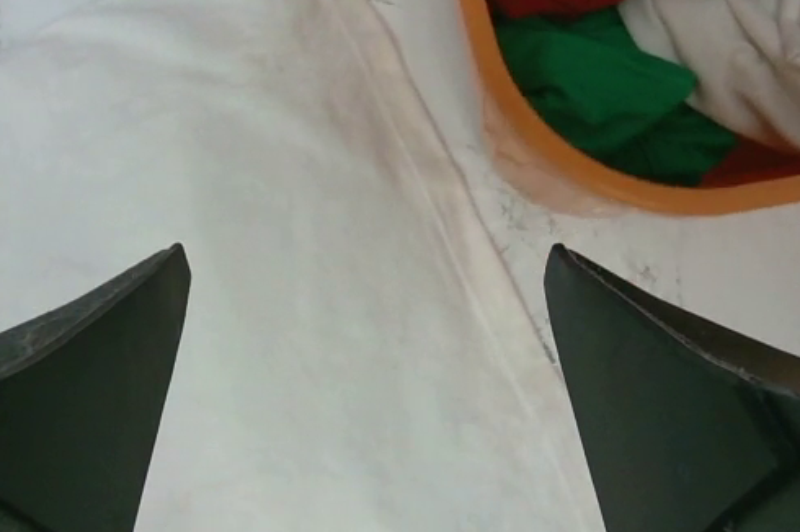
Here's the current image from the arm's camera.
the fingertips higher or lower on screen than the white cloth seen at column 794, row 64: lower
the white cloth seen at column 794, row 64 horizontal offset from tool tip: 20.4cm right
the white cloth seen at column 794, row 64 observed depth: 30.1cm
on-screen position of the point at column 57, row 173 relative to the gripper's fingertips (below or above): above
